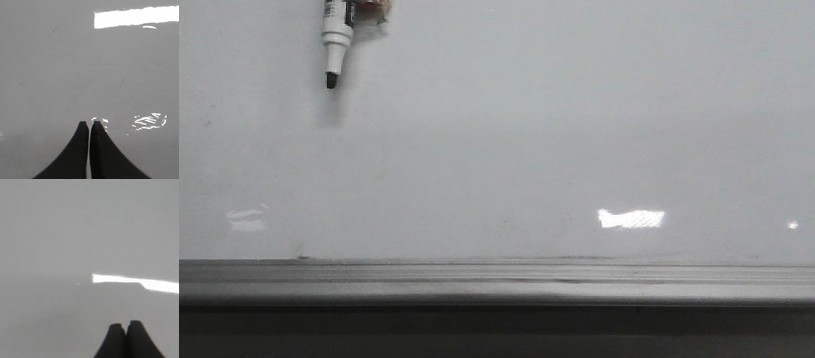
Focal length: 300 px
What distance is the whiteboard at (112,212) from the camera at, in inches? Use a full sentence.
From where the picture was taken, the whiteboard at (112,212) is about 7.3 inches away.
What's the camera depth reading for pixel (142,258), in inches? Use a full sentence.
The camera is separated from pixel (142,258) by 7.4 inches.
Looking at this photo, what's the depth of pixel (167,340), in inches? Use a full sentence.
Measured from the camera, pixel (167,340) is 7.2 inches away.
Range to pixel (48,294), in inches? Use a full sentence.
The distance from the camera to pixel (48,294) is 7.5 inches.
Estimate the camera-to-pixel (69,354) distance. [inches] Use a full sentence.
The camera sees pixel (69,354) at a depth of 7.3 inches.
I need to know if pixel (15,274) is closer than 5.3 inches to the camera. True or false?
False
